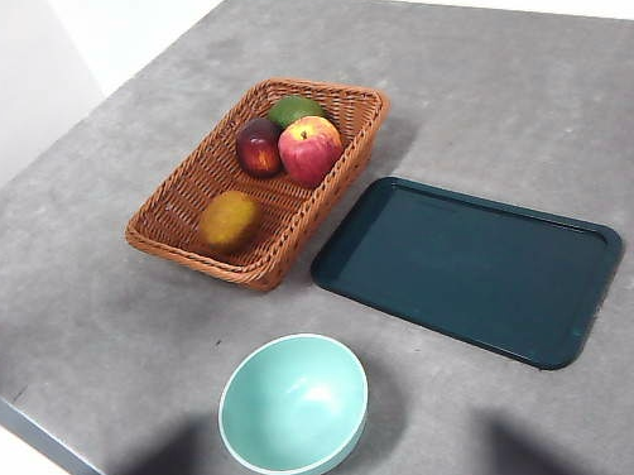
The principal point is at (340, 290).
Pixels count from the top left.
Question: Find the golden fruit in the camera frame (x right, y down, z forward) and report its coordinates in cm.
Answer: [-11.7, -7.6, 60.8]

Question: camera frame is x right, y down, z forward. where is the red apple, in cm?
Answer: [-3.4, -15.1, 60.6]

